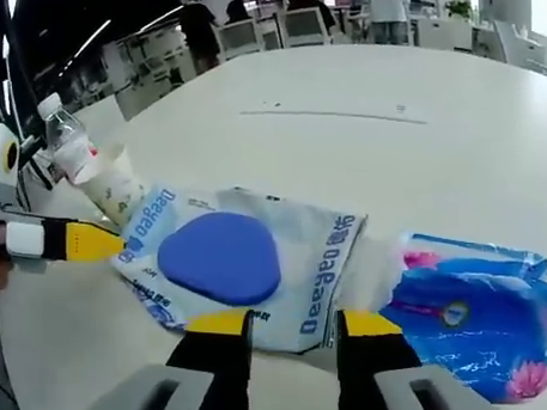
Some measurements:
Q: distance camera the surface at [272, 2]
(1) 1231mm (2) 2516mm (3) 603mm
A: 2
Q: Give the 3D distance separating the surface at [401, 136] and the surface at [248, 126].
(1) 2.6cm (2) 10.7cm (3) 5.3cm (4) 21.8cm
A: 4
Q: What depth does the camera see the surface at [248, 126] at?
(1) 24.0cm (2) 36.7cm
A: 2
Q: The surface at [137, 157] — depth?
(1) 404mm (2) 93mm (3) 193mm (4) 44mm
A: 1
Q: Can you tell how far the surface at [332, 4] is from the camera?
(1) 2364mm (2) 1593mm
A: 1
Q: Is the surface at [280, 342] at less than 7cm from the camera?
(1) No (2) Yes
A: 1
